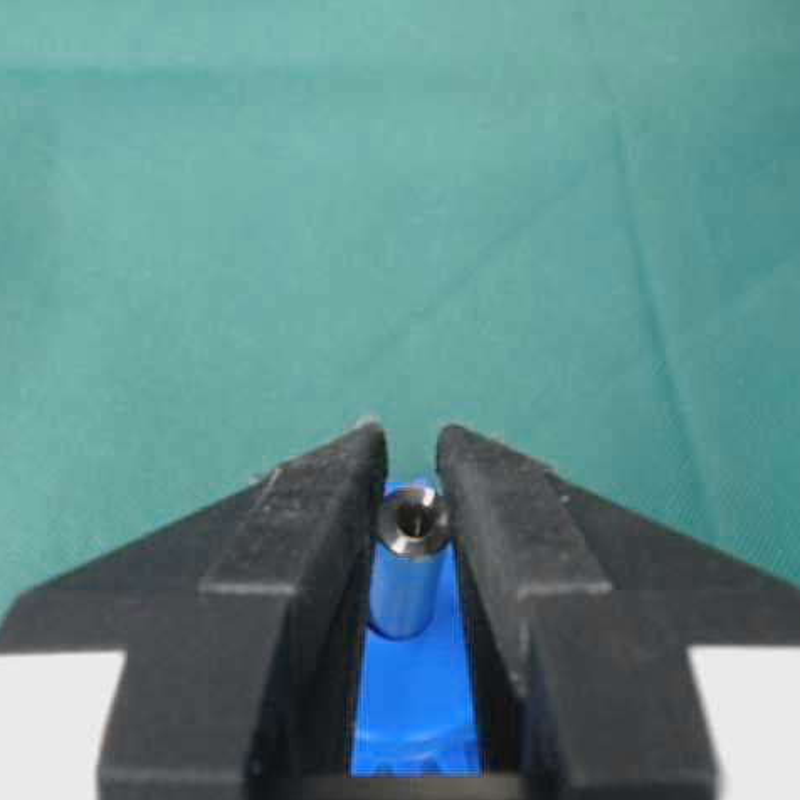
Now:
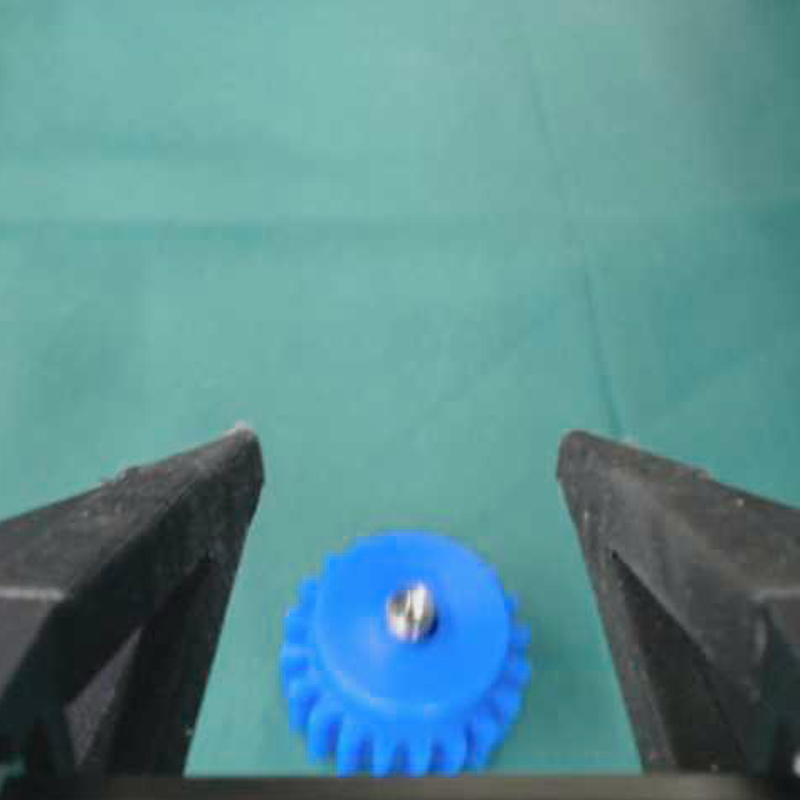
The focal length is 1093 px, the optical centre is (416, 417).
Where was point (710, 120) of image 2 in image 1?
out of view
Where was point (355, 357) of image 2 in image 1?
[329, 236]
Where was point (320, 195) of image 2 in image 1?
[284, 28]
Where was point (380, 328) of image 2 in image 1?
[361, 200]
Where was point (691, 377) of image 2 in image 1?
[745, 264]
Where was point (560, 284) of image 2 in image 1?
[584, 145]
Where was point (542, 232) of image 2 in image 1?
[561, 79]
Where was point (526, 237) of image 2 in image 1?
[543, 85]
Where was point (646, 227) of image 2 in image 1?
[689, 74]
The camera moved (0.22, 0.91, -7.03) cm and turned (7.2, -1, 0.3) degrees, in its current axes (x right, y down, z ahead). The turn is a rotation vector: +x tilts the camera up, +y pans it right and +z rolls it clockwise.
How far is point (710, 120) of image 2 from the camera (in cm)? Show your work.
Match in image 1: out of view, so can't triangulate
Estimated depth ≈ 45.1 cm
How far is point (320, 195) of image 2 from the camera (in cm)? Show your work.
Match in image 1: (284, 28)
Lens distortion: small
Corrected for the turn = (284, 28) rotated by (-7.2, 1, -0.3) degrees = (306, 178)
Parallax in y = 178 − 195 = -17 px
Pixels from centre = 178 − 417 = -239 px
Depth = (focal length × move down − pixels from centre × move ahead) ÷ parallax = (1093 × 0.91 − (-239) × (-7.03)) ÷ (-17) = (994.63 − 1680.17) ÷ (-17) = -685.54 ÷ (-17) = 40.3 cm
